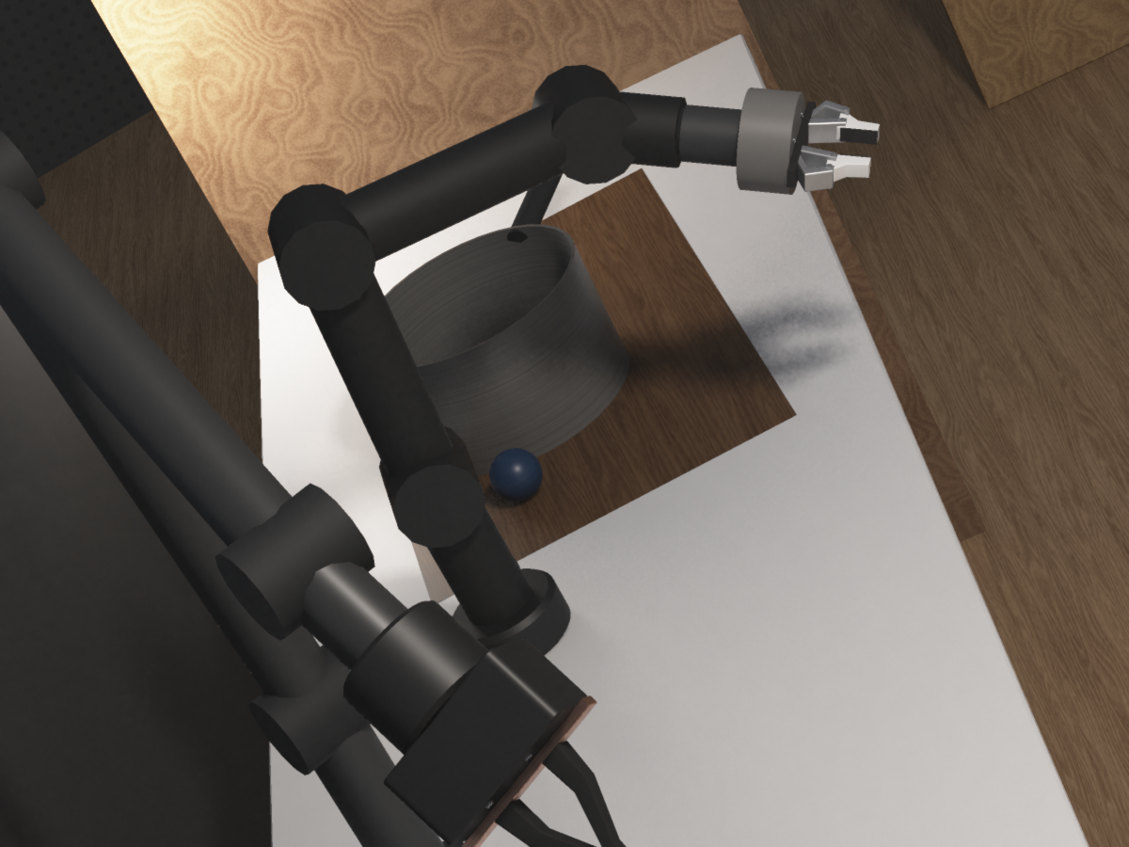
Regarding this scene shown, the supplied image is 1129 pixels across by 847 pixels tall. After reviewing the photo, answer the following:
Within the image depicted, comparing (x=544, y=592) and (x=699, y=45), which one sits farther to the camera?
(x=699, y=45)

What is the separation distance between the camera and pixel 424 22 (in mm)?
2988

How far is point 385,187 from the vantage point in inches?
83.81

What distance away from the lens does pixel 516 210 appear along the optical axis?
291.8cm

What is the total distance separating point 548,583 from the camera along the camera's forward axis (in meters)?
2.262

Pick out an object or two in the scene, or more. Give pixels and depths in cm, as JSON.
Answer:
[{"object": "pot", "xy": [526, 361], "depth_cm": 246.4}]

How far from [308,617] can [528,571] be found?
0.648 metres

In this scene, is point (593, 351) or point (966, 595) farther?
point (593, 351)

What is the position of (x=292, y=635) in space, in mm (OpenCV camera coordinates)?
(-171, 133, 1920)

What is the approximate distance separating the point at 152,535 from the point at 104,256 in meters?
2.228

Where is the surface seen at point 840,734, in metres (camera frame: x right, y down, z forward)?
(0.182, 0.204, 2.013)

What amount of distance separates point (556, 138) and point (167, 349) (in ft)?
8.503

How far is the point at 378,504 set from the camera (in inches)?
100.66

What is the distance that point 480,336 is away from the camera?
2.657 metres

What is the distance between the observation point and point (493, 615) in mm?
2244

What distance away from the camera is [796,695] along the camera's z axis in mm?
2071

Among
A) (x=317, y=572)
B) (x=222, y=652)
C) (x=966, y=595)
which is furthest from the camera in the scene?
(x=222, y=652)

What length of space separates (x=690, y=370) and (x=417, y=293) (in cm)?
26.5
